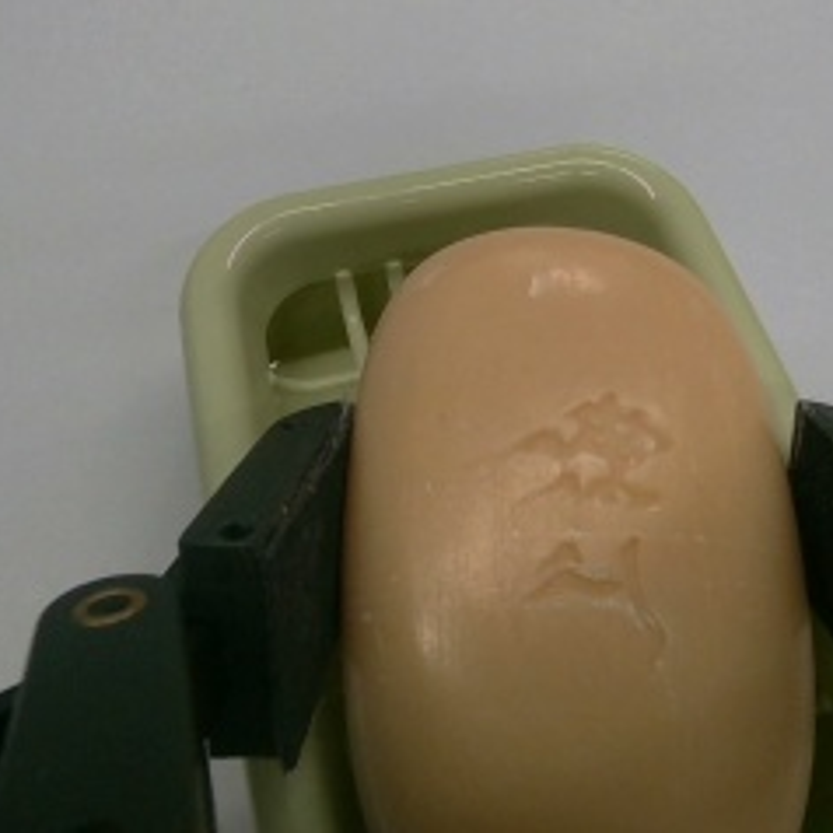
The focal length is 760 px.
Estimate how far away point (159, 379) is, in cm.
14.1
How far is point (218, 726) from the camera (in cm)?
7.0
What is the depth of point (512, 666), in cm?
7.4
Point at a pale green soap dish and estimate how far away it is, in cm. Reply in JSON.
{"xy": [299, 267], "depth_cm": 12.3}
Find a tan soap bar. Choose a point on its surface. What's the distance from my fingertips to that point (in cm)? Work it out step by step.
Where the fingertips would meet: at (558, 463), depth ~ 11.4 cm
Tan soap bar: at (579, 659), depth ~ 7.4 cm
Ahead = object depth - fingertip depth = 7.4 - 11.4 = -4.0 cm
Right of the fingertips ~ -0.1 cm
Down from the fingertips ~ 1.7 cm
Total distance = sqrt(ahead**2 + right**2 + down**2) = sqrt((-4.0)**2 + (-0.1)**2 + 1.7**2) = 4.3 cm
